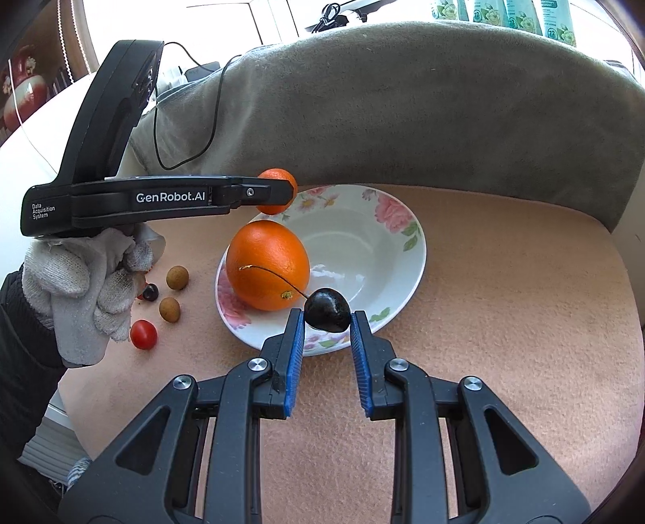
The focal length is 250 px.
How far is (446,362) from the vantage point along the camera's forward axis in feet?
0.454

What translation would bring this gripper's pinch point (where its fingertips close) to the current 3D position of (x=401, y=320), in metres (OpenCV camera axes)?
(0.055, 0.011, 0.041)

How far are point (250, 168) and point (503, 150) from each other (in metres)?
0.282

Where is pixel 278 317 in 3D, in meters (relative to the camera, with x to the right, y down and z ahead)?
(-0.035, 0.049, 0.186)

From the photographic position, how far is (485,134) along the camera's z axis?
0.170 m

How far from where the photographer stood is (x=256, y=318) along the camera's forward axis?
182 millimetres

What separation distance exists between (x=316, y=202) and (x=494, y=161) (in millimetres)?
189

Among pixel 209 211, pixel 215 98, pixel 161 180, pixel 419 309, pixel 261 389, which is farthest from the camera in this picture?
pixel 215 98

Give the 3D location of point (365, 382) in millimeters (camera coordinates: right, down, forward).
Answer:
(14, 42, 72)

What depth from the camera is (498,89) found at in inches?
5.23

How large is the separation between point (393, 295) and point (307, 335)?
0.064 metres

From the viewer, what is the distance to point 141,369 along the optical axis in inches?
7.35

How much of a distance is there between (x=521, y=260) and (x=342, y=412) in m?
0.189

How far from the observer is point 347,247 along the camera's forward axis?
0.226m

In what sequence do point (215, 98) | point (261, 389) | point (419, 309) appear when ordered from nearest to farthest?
point (261, 389) < point (419, 309) < point (215, 98)

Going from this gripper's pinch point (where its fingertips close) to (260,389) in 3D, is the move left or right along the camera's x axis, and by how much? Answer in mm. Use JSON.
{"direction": "left", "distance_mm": 21}

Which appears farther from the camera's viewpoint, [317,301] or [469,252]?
[469,252]

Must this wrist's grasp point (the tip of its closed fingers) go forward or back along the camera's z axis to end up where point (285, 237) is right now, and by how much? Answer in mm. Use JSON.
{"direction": "forward", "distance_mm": 51}

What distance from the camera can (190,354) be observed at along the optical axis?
19.2cm

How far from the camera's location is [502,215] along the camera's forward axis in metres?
0.197

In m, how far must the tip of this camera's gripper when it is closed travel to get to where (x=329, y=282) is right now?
0.079

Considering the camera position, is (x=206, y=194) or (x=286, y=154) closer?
(x=206, y=194)

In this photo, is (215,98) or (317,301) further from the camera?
(215,98)

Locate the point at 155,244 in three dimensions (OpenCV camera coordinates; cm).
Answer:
(-10.6, -0.7, 13.0)

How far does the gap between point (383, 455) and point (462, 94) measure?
0.884 feet

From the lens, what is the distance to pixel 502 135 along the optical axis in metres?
0.162

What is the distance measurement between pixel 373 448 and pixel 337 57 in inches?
11.58
